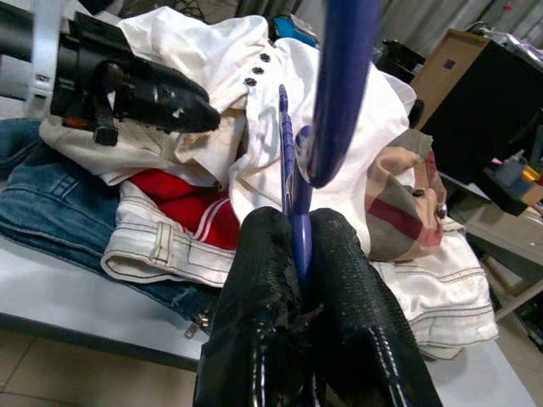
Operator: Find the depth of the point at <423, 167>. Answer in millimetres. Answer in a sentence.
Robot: The point at <423, 167> is at a depth of 348 mm.
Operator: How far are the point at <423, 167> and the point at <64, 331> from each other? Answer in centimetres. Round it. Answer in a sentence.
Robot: The point at <64, 331> lies at a distance from the point at <423, 167> of about 33 cm.
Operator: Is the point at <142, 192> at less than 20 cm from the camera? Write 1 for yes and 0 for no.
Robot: 0
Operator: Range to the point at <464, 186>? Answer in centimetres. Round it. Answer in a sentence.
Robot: Looking through the camera, the point at <464, 186> is about 104 cm away.
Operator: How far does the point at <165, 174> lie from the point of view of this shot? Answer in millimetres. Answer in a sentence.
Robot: The depth of the point at <165, 174> is 289 mm.
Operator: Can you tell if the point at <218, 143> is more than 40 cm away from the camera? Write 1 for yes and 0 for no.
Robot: 0
